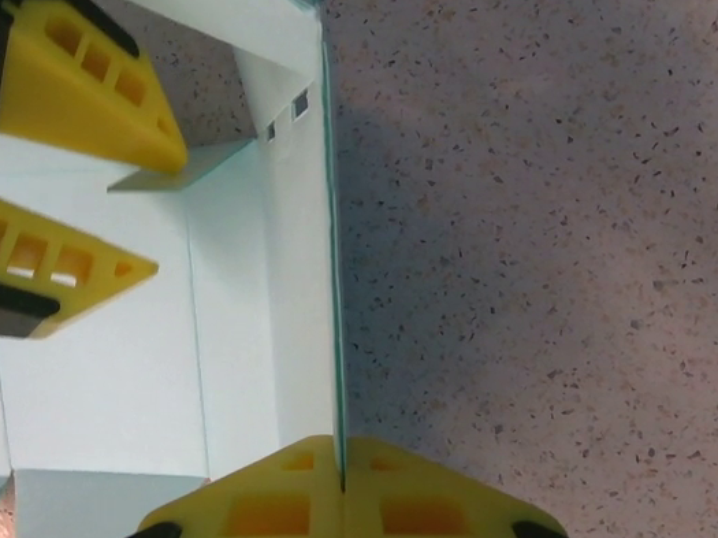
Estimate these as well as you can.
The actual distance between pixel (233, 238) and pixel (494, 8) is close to 6 inches.
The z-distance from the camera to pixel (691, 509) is 8 inches.
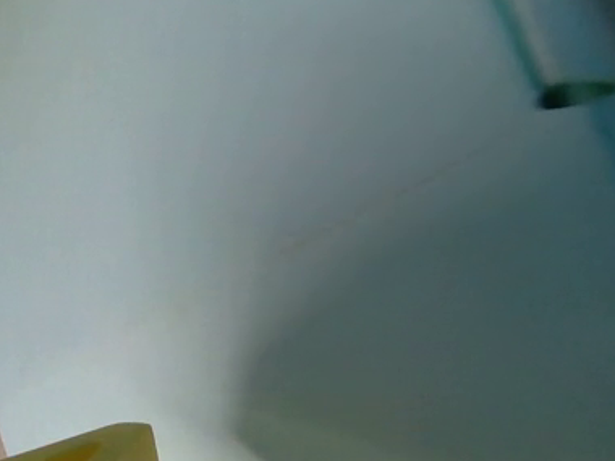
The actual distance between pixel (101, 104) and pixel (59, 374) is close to 2 inches.
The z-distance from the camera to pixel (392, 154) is 3 inches.
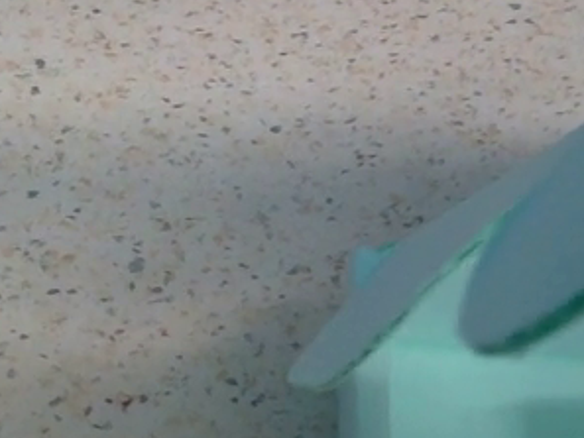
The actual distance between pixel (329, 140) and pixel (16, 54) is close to 4 inches.
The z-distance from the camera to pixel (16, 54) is 10 inches.
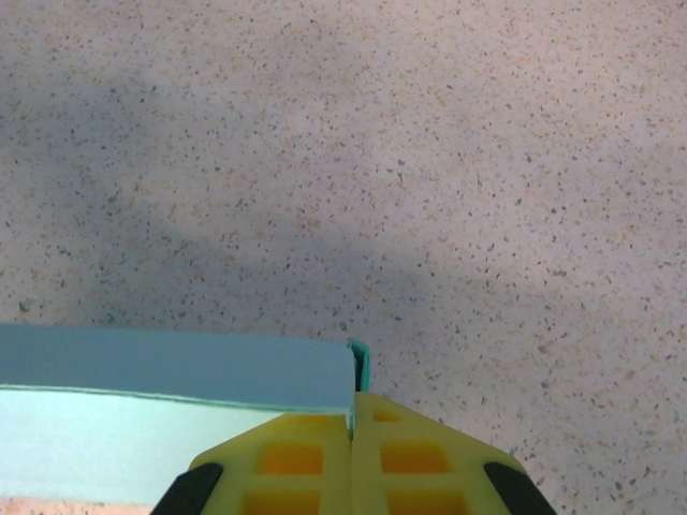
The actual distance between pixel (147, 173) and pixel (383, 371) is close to 7 inches.
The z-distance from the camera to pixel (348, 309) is 9 inches.
